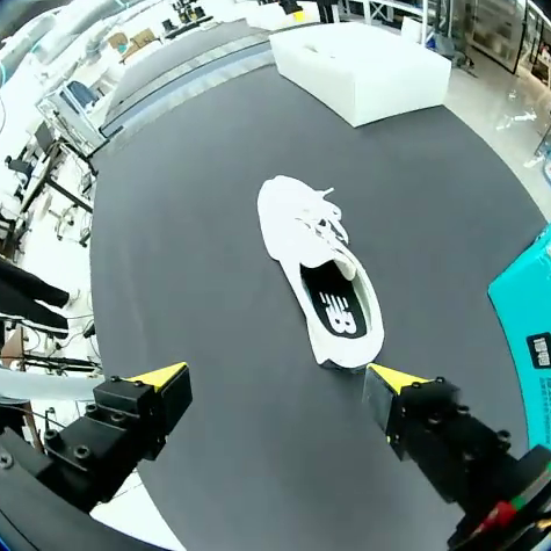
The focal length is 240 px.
1. Relative to the white box located at (378, 92), is steering to the right a move away from or toward it?
A. toward
B. away from
A. toward
2. To drag the white box located at (378, 92) toward the middle of the image, which side of it do you hold, right or left?
A. left
B. right
A. left
